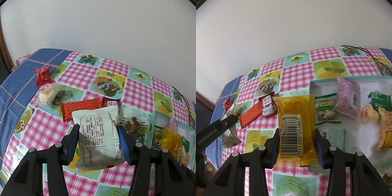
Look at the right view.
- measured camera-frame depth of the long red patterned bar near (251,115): 30.2cm
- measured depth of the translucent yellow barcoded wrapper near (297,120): 9.9cm
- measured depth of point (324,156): 6.2cm
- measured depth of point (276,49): 41.4cm
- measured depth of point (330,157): 6.1cm
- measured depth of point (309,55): 36.9cm
